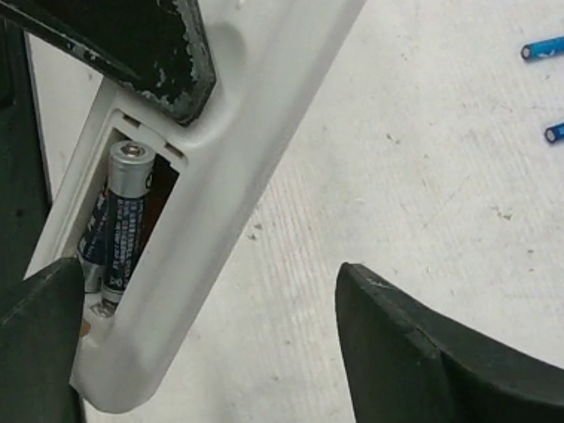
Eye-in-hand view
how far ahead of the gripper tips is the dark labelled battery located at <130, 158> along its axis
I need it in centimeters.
1
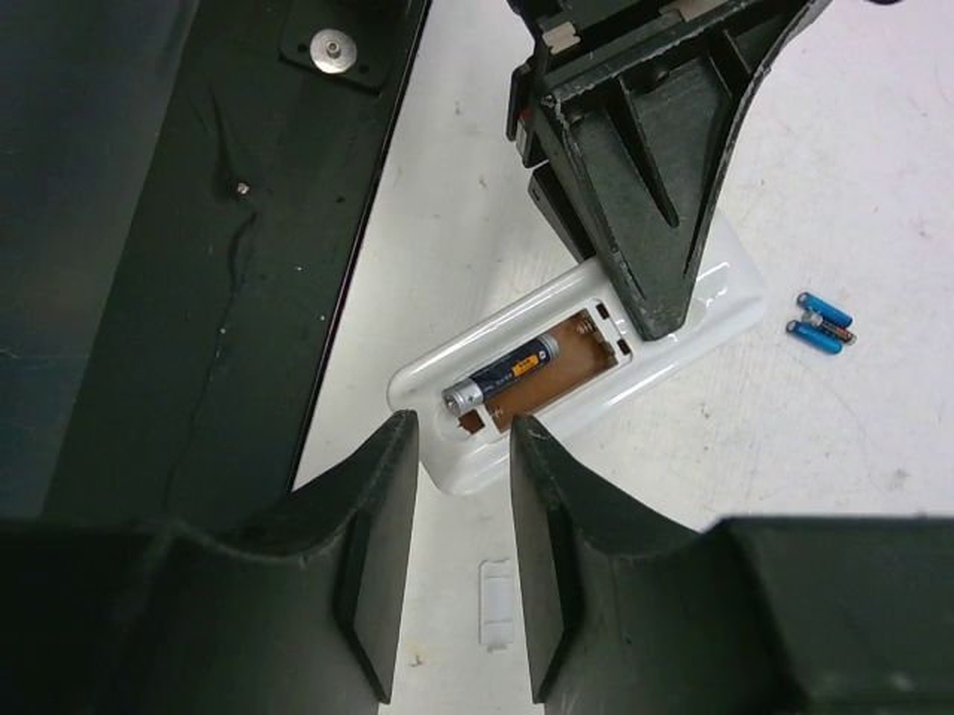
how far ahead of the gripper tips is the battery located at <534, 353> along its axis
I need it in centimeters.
4
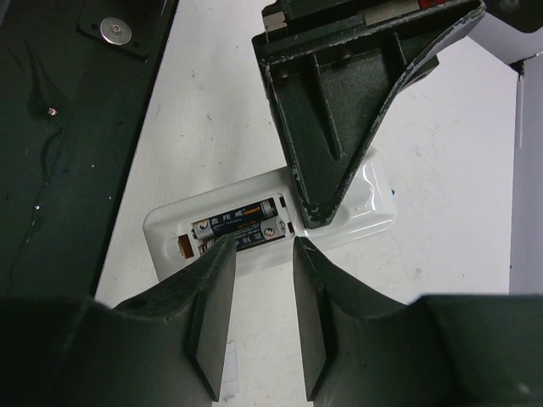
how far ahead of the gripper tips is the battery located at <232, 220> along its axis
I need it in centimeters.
2
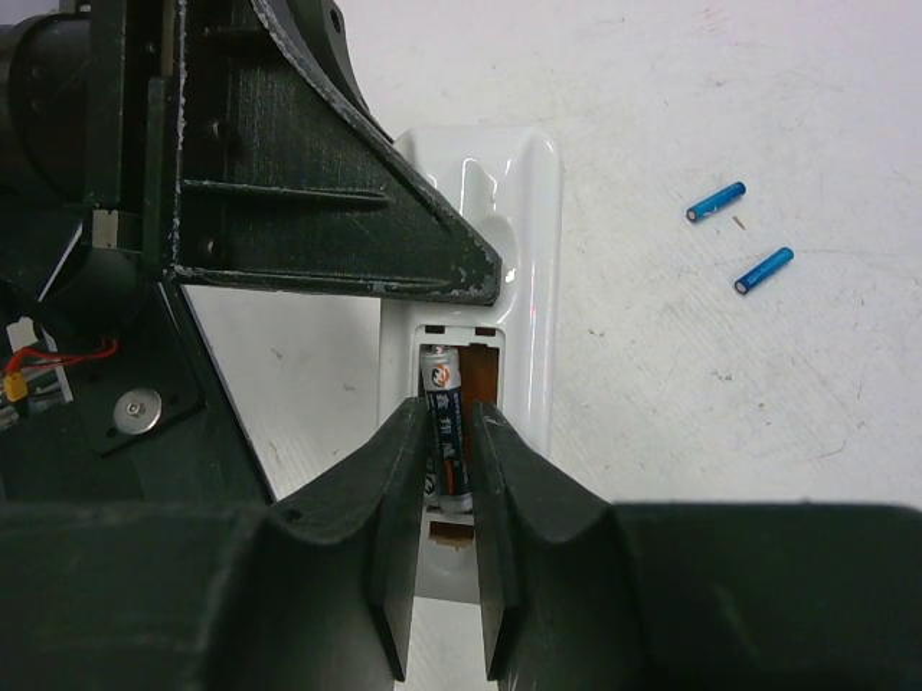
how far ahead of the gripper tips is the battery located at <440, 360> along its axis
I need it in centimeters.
1
